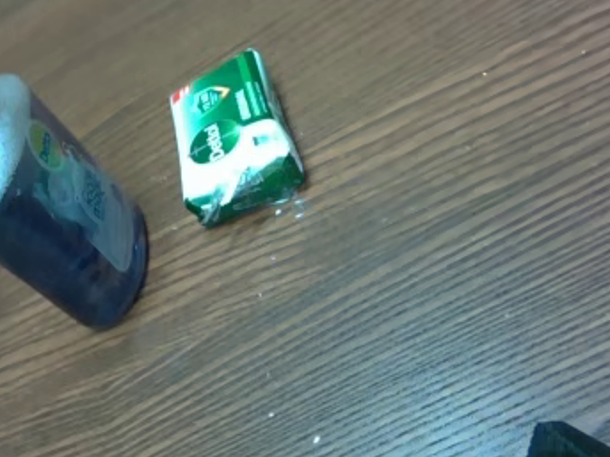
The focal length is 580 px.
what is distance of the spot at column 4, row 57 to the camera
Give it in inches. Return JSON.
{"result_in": 19.2}
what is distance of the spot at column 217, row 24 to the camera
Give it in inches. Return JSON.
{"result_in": 15.4}
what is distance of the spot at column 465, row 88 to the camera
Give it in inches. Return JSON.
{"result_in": 11.1}
